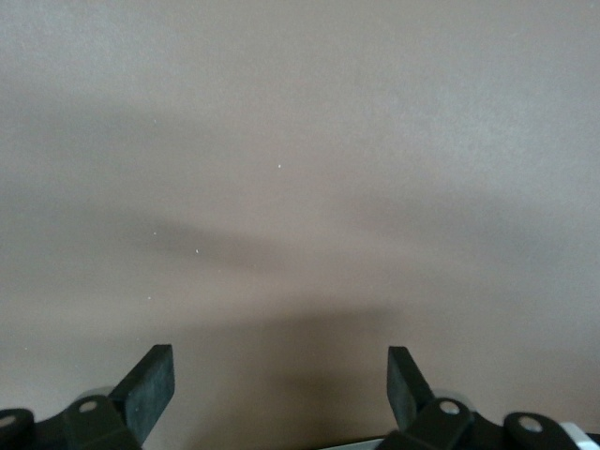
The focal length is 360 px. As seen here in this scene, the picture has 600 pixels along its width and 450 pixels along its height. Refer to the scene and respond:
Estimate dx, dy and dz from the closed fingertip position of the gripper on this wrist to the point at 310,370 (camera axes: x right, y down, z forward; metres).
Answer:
(0.017, 0.066, 0.164)

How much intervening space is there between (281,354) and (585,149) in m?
0.301

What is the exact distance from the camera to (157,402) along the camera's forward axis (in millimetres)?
135

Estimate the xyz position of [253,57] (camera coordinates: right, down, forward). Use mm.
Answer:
(-35, -122, 257)

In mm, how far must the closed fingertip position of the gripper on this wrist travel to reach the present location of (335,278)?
147

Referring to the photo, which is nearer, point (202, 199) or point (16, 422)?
point (16, 422)

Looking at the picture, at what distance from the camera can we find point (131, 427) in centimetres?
11.6

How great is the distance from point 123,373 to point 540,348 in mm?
380

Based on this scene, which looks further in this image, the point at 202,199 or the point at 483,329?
the point at 483,329

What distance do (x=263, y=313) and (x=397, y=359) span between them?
19.1 centimetres

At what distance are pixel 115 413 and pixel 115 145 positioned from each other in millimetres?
220

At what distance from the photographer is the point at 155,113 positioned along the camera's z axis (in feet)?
0.869

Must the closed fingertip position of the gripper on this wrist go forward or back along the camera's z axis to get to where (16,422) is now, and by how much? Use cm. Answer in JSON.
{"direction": "back", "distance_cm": 6.7}

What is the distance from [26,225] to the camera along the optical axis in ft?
0.928

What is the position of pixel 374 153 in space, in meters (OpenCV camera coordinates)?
(0.055, -0.058, 0.278)

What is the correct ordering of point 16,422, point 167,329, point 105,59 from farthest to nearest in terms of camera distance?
point 167,329, point 105,59, point 16,422

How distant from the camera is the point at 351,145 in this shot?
10.88 inches

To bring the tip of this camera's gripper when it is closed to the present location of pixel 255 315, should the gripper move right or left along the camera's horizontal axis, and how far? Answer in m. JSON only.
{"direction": "left", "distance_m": 0.030}

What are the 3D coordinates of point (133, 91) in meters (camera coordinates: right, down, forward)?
(-0.122, -0.099, 0.260)

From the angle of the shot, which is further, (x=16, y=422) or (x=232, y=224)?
(x=232, y=224)

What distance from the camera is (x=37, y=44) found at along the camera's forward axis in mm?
250

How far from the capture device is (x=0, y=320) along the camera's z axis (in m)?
0.304

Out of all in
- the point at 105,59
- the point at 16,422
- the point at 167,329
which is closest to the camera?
the point at 16,422

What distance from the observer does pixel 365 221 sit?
11.53 inches

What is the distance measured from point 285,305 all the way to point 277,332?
0.027 metres

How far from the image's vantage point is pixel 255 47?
10.06 inches

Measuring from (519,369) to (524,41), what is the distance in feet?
0.924
